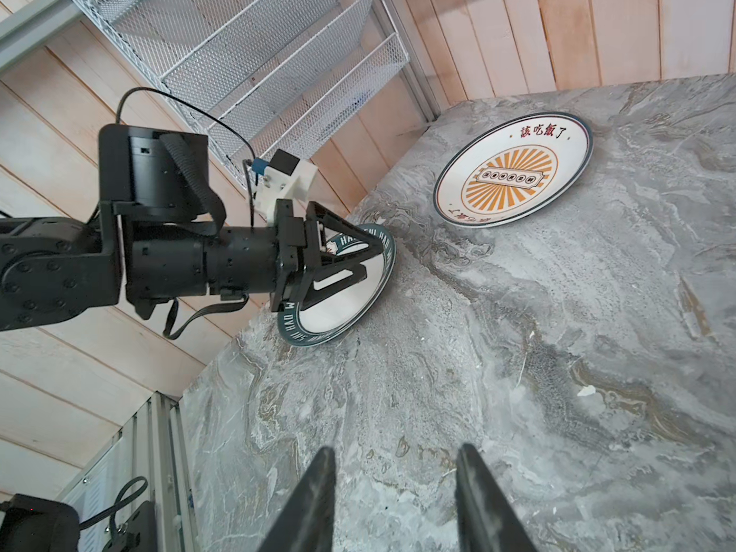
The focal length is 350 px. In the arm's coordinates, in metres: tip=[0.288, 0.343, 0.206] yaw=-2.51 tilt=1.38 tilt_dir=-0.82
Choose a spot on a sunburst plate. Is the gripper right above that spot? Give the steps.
Sunburst plate: at (512, 172)
Spot straight below the gripper: below the picture
Gap right in the picture ≈ 0.081 m
Gap up in the picture ≈ 0.387 m
Picture right, in the arm's axes = (cos(yaw), sin(yaw)) = (cos(-2.51), sin(-2.51)) = (-0.807, -0.590)
Picture up, in the arm's axes = (-sin(yaw), cos(yaw)) = (0.590, -0.807)
Move = gap right × picture right + gap up × picture up = 0.081 × (-0.807, -0.590) + 0.387 × (0.590, -0.807) = (0.163, -0.360) m
Target = tip + move = (0.288, 0.343) + (0.163, -0.360) = (0.451, -0.017) m
Distance to move = √(0.163² + (-0.360)²) = 0.395 m
Lined up (within 0.02 m)? 0.395 ≥ 0.02, so no
